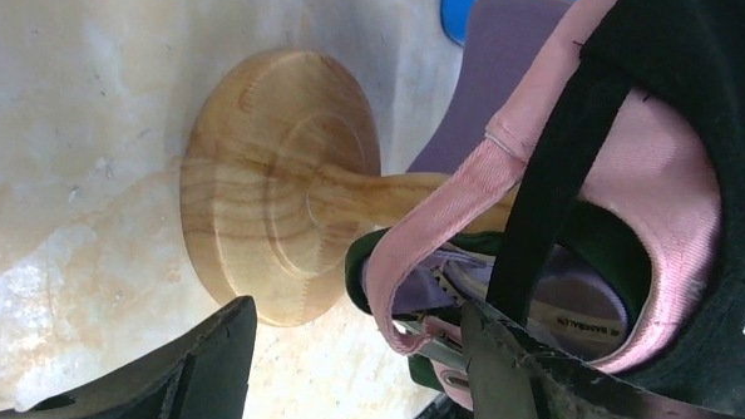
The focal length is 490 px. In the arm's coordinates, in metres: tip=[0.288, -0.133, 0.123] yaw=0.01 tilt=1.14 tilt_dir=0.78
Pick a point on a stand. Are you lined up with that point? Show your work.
Stand: pixel (276, 186)
Going straight down, the gripper lands at: (141, 267)
Gap right in the image ≈ 0.058 m
Gap up in the image ≈ 0.031 m
Image right, in the arm's axes = (cos(yaw), sin(yaw)) = (cos(0.01), sin(0.01)) = (1.000, 0.010)
Image up, in the arm's axes = (-sin(yaw), cos(yaw)) = (-0.010, 1.000)
Move = gap right × image right + gap up × image up = 0.058 × (1.000, 0.010) + 0.031 × (-0.010, 1.000) = (0.058, 0.032) m
Target = tip + move = (0.288, -0.133) + (0.058, 0.032) = (0.346, -0.101) m
Length of the move = √(0.058² + 0.032²) = 0.066 m
Lined up (within 0.02 m)? 0.066 ≥ 0.02, so no
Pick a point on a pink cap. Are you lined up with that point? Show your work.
Pink cap: pixel (651, 186)
Going straight down, the gripper lands at: (141, 267)
Gap right in the image ≈ 0.039 m
Gap up in the image ≈ 0.038 m
Image right, in the arm's axes = (cos(yaw), sin(yaw)) = (cos(0.01), sin(0.01)) = (1.000, 0.010)
Image up, in the arm's axes = (-sin(yaw), cos(yaw)) = (-0.010, 1.000)
Move = gap right × image right + gap up × image up = 0.039 × (1.000, 0.010) + 0.038 × (-0.010, 1.000) = (0.039, 0.038) m
Target = tip + move = (0.288, -0.133) + (0.039, 0.038) = (0.327, -0.095) m
Length of the move = √(0.039² + 0.038²) = 0.054 m
Lined up (within 0.02 m)? 0.054 ≥ 0.02, so no
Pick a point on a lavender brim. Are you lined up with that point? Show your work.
Lavender brim: pixel (501, 59)
Going straight down, the gripper lands at: (141, 267)
Gap right in the image ≈ 0.117 m
Gap up in the image ≈ 0.090 m
Image right, in the arm's axes = (cos(yaw), sin(yaw)) = (cos(0.01), sin(0.01)) = (1.000, 0.010)
Image up, in the arm's axes = (-sin(yaw), cos(yaw)) = (-0.010, 1.000)
Move = gap right × image right + gap up × image up = 0.117 × (1.000, 0.010) + 0.090 × (-0.010, 1.000) = (0.116, 0.091) m
Target = tip + move = (0.288, -0.133) + (0.116, 0.091) = (0.404, -0.042) m
Length of the move = √(0.116² + 0.091²) = 0.147 m
Lined up (within 0.02 m)? 0.147 ≥ 0.02, so no
